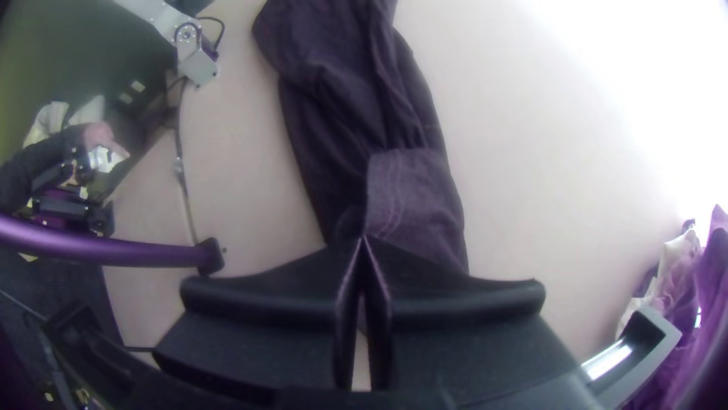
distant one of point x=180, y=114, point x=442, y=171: point x=180, y=114
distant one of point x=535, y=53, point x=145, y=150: point x=145, y=150
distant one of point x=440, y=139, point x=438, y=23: point x=438, y=23
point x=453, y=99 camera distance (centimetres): 29.9
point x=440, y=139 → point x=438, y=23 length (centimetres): 19.8
